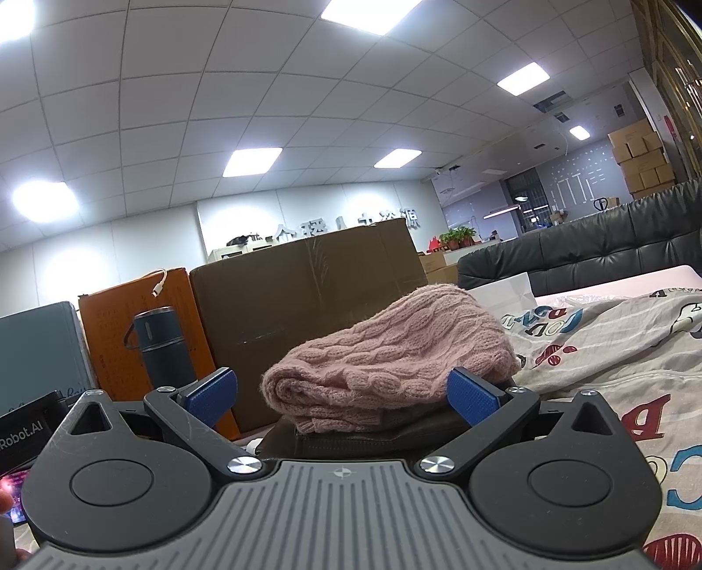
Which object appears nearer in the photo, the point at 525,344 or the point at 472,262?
the point at 525,344

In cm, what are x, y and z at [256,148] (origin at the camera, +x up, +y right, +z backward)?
(151.1, -89.8, -318.3)

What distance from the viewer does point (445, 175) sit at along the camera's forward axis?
5.760 meters

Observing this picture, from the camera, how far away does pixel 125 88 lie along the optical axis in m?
1.537

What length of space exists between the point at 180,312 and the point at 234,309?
86 mm

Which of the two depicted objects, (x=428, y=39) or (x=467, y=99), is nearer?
(x=428, y=39)

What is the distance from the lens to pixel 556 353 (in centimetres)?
32.8

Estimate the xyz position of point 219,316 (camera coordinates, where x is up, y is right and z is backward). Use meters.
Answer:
(-0.040, -0.189, -0.488)

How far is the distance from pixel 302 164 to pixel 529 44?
3101 millimetres

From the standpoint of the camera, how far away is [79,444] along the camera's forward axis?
49mm

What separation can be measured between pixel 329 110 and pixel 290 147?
2.370 ft

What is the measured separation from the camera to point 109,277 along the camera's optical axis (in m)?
3.129

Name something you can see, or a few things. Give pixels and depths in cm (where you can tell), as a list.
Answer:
- folded dark brown garment [351, 436]: 24.1 cm
- black sofa [592, 246]: 121.6 cm
- folded pink cable-knit sweater [391, 360]
- printed bedsheet [614, 364]: 22.8 cm

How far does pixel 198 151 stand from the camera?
9.100 feet

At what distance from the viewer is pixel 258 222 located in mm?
4220

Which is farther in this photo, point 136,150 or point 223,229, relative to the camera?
point 223,229

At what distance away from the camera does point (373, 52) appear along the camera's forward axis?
212.0 centimetres

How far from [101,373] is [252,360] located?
25.1cm
